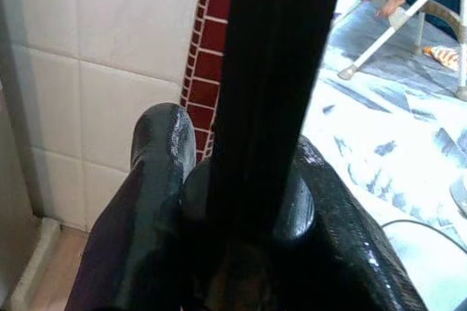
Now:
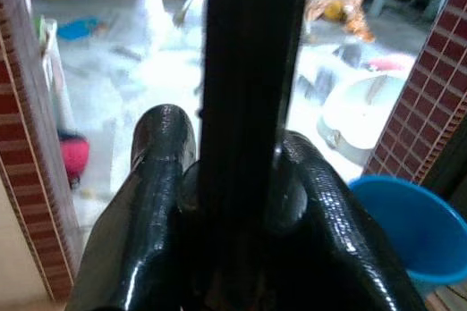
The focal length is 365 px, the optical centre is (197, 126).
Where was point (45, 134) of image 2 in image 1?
hidden
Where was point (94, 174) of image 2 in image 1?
hidden
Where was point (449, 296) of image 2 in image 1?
out of view
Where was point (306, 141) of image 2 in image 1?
on the gripper
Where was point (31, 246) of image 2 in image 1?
hidden
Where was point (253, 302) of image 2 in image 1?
on the gripper
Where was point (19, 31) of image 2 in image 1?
hidden
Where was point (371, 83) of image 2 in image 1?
out of view
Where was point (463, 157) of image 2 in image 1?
out of view
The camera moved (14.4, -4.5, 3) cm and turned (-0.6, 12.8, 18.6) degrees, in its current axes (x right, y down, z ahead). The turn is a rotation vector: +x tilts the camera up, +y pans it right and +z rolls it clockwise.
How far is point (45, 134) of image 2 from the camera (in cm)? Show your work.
Match in image 1: hidden, so can't triangulate
Estimated depth ≈ 59.2 cm
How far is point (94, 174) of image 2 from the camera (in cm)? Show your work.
Match in image 1: hidden, so can't triangulate
Estimated depth ≈ 112.8 cm
